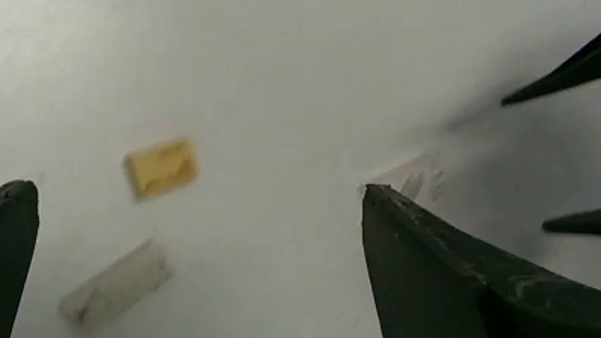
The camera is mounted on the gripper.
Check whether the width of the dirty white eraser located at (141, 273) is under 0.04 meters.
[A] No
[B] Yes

B

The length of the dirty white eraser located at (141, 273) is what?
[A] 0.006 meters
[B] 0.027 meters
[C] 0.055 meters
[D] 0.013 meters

C

